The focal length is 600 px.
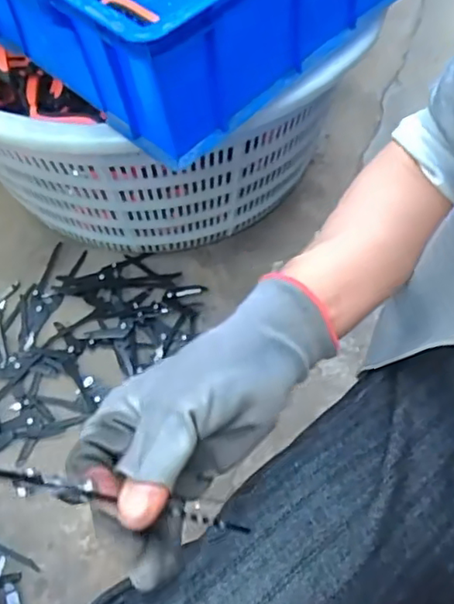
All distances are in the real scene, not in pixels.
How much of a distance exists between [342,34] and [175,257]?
0.394m

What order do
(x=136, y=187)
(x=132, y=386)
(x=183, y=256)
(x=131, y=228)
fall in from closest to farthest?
(x=132, y=386) < (x=136, y=187) < (x=131, y=228) < (x=183, y=256)

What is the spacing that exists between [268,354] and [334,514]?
105mm

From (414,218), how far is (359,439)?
14.3cm

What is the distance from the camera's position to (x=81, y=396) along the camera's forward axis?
76.5 cm

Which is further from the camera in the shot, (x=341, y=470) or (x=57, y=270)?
(x=57, y=270)

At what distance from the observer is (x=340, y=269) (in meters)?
0.346

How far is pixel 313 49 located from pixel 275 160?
189 millimetres

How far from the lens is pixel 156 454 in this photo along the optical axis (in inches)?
10.91

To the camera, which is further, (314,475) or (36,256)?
(36,256)

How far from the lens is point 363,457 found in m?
0.368

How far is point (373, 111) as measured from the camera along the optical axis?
0.966 meters

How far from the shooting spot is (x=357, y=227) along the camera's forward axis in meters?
0.360

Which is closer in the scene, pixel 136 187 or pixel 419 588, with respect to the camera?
pixel 419 588

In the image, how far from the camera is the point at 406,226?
362 millimetres

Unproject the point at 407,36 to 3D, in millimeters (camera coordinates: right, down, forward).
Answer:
(327, -483, 1006)

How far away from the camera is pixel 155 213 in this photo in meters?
0.728

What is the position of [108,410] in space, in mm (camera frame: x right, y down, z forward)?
(-58, 52, 311)

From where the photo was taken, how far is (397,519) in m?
0.352

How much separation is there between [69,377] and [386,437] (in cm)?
49.2

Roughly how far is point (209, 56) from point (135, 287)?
16.99 inches

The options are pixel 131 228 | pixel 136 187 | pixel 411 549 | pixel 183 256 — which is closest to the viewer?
pixel 411 549

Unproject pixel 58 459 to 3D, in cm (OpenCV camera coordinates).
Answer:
(-19.3, 17.9, 74.6)
